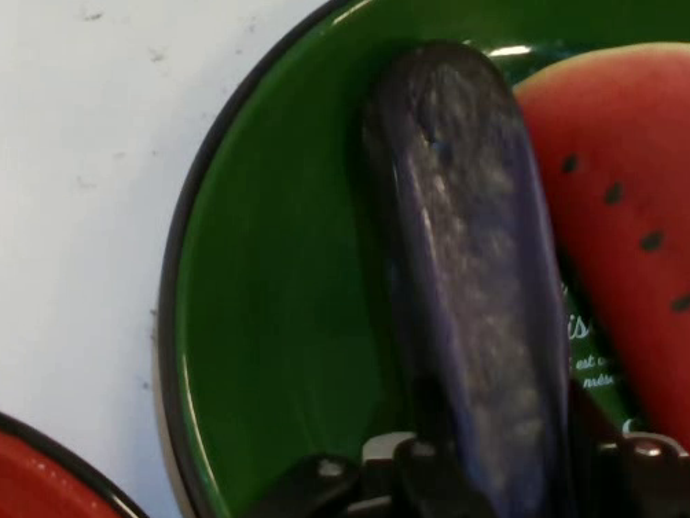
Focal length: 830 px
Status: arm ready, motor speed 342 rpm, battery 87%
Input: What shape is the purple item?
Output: Long with a rounded end
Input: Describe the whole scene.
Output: A green plate with a dark rim sits on a white surface, holding what look like a toy eggplant and a watermelon slice. A dark gripper reaches in from the bottom edge. Part of a red dish with a black rim shows in the lower left corner.
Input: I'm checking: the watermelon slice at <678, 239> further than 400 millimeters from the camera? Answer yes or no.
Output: no
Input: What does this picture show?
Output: A robot gripper is at a long purple eggplant lying beside a watermelon slice on a green plate.
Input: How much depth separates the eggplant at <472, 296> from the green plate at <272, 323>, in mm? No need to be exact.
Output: approx. 53 millimeters
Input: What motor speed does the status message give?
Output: The motor speed is 342 rpm.
